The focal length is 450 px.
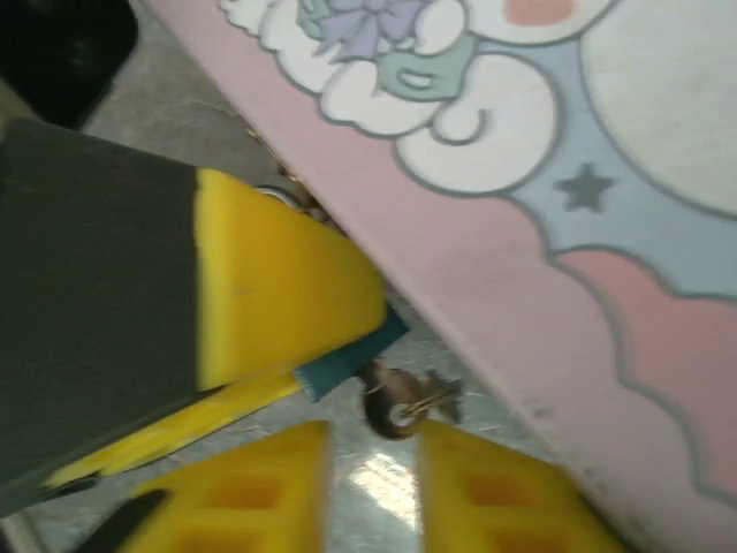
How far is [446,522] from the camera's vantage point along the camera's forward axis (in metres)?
0.065

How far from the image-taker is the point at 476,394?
0.151 metres

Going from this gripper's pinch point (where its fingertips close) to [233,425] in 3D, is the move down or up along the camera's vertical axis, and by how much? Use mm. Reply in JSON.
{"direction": "down", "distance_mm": 35}

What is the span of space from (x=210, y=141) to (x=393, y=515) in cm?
20.9

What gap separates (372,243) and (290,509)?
38 millimetres

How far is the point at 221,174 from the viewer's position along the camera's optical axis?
0.072 m

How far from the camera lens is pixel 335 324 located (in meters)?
0.079

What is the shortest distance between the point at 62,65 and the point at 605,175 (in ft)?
0.418

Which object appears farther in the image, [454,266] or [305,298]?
[305,298]

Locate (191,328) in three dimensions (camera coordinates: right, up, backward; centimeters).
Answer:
(-2.5, -0.8, -6.2)

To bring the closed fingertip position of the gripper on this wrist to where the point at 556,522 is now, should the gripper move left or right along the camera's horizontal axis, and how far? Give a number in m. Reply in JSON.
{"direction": "right", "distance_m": 0.024}

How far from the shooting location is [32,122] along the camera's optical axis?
0.070 meters

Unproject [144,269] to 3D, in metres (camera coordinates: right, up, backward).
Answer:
(-0.033, 0.001, -0.064)

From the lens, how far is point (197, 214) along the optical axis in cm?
6.8

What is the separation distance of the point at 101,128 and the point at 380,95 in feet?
1.096

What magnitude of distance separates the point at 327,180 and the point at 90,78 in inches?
3.83

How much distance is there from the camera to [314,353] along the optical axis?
0.076 m

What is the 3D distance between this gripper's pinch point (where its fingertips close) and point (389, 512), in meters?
0.084

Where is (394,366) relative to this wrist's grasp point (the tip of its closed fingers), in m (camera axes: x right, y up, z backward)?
(0.008, 0.000, -0.076)

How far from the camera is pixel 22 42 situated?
0.329 ft

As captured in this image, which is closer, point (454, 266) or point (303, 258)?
point (454, 266)

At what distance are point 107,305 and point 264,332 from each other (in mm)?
22

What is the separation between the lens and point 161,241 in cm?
6.6

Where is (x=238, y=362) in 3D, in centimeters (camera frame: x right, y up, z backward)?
(-1.9, -1.3, -6.4)
